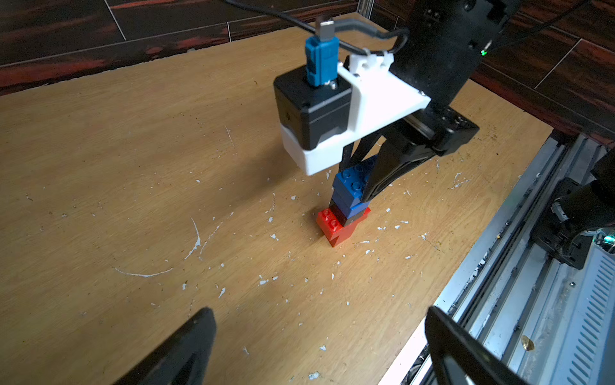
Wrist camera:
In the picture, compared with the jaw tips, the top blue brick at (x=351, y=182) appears higher.
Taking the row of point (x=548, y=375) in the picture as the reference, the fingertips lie above it.
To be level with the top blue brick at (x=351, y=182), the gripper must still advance 5 in.
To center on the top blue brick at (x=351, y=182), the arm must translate right.
